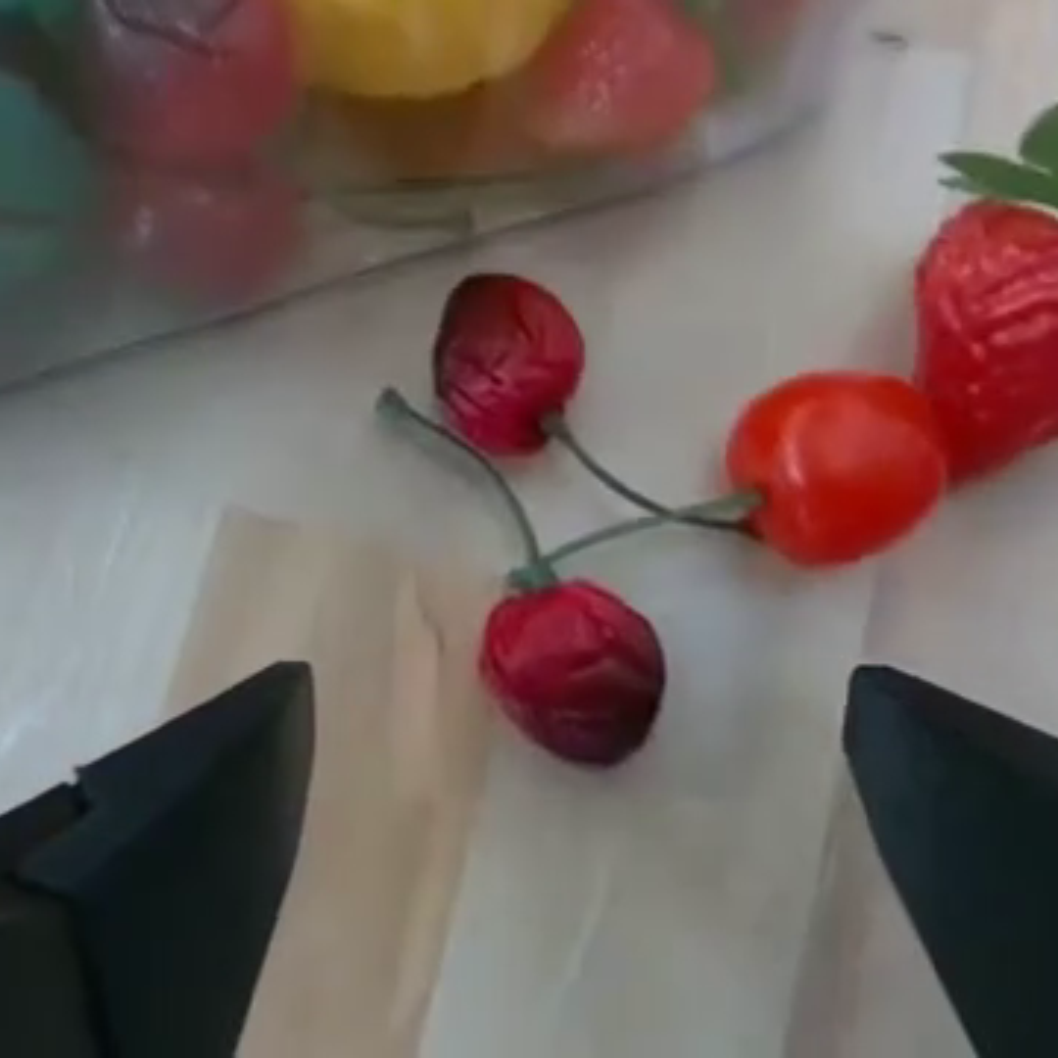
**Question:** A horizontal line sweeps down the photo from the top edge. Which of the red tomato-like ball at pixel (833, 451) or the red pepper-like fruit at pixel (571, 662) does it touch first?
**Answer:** the red tomato-like ball

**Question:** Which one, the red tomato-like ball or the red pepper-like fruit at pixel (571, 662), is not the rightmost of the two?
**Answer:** the red pepper-like fruit

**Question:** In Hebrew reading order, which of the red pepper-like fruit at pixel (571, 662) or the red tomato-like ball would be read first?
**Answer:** the red tomato-like ball

